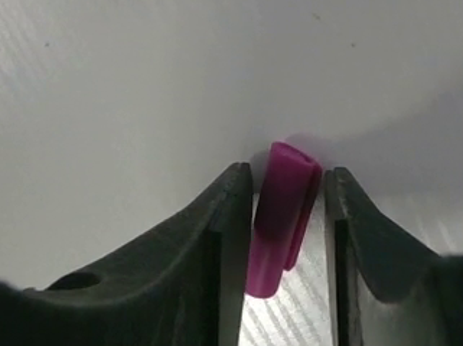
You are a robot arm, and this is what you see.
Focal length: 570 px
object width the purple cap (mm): 13
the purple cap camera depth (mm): 147
